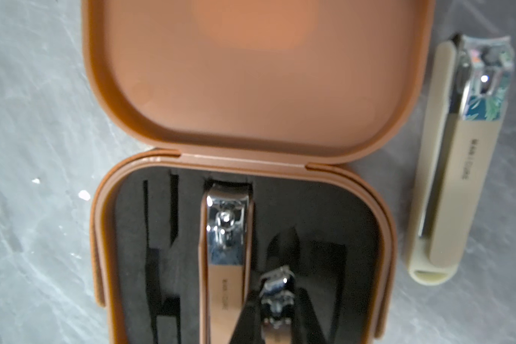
**Question:** Of the small clipper located at 276,314 or the beige clipper located at 460,159, which one would someone be wrong to call the one on the left in this photo?
**Answer:** the beige clipper

**Question:** After rotating the picture a whole turn, is the small clipper located at 276,314 on the left or right of the beige clipper located at 460,159?
**Answer:** left

**Question:** Suppose the picture is drawn on a screen starting at its bottom row. Which shows up first, the beige clipper located at 460,159 or the small clipper located at 276,314?
**Answer:** the small clipper

**Question:** In a top-to-bottom list of what's in the photo, would the small clipper located at 276,314 be placed after the beige clipper located at 460,159?
**Answer:** yes

